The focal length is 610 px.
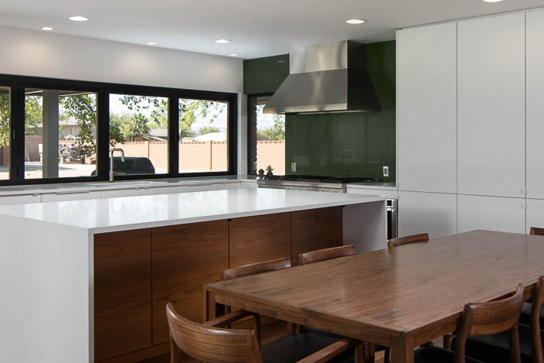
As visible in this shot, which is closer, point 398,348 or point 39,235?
point 398,348

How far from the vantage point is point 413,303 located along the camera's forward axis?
2109 millimetres

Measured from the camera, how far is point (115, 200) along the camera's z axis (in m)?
4.17

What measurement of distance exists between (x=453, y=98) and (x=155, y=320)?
321 cm

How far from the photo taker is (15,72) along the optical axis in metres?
5.77

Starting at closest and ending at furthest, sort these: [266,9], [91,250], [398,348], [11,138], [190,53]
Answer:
1. [398,348]
2. [91,250]
3. [266,9]
4. [11,138]
5. [190,53]

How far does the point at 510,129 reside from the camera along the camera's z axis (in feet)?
16.3

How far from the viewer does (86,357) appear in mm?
2835

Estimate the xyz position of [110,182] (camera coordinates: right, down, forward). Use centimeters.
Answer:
(-172, 1, 652)

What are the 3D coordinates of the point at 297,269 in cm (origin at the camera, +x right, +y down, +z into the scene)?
(11, 39, 270)

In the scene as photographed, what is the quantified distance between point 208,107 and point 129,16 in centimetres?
254

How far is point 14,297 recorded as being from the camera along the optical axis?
3339 millimetres

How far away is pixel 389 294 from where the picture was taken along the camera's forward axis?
2246 millimetres

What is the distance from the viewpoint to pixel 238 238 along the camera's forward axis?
4029 millimetres

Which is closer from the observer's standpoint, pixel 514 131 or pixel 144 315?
pixel 144 315

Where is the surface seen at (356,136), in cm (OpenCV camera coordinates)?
(94, -50, 675)

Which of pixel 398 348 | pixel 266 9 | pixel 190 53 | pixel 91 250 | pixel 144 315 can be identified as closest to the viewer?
pixel 398 348

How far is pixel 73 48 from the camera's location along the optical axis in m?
6.18

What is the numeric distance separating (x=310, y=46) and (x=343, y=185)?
1.63 meters

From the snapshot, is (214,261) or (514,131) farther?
(514,131)

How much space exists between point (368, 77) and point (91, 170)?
10.3 ft

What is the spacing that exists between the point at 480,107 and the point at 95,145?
12.9 feet

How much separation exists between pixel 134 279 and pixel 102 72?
141 inches
